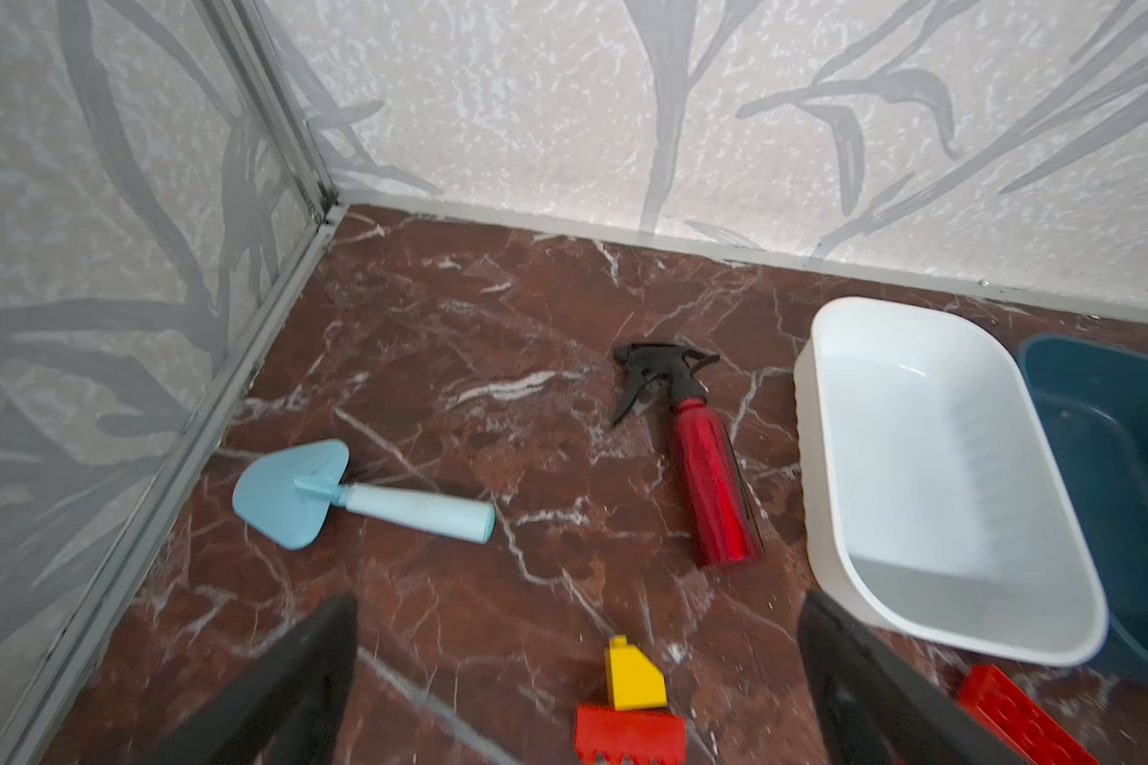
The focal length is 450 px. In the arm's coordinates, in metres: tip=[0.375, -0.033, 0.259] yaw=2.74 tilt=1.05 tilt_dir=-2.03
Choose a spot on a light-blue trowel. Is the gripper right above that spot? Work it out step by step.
Light-blue trowel: pixel (327, 497)
Spot straight below the gripper: (538, 664)
Gap right in the picture ≈ -0.154 m
Gap up in the picture ≈ 0.096 m
Picture right, in the arm's axes = (cos(yaw), sin(yaw)) = (cos(2.74), sin(2.74)) = (-0.920, 0.391)
Picture up, in the arm's axes = (-sin(yaw), cos(yaw)) = (-0.391, -0.920)
Move = gap right * picture right + gap up * picture up = -0.154 * (-0.920, 0.391) + 0.096 * (-0.391, -0.920) = (0.104, -0.149) m
Goal = tip + move = (0.375, -0.033) + (0.104, -0.149) = (0.479, -0.182) m
Length of the move = sqrt(0.104^2 + (-0.149)^2) = 0.182 m
Lined up (within 0.02 m)? 0.182 >= 0.02, so no
